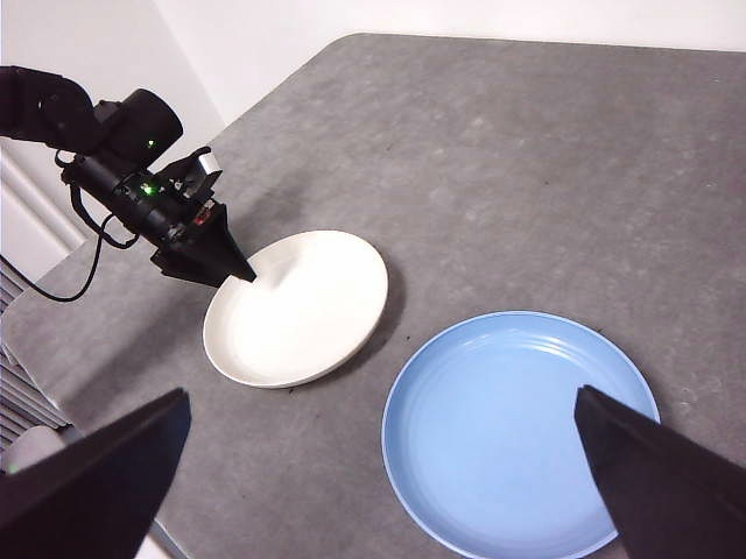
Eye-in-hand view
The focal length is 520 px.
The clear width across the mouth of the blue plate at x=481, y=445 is 18.5 cm.
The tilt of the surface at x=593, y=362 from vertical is 54 deg.
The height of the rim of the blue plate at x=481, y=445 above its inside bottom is 2.4 cm.
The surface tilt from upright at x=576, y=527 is 68 deg.
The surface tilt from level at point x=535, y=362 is 11 deg.
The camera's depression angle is 45 deg.
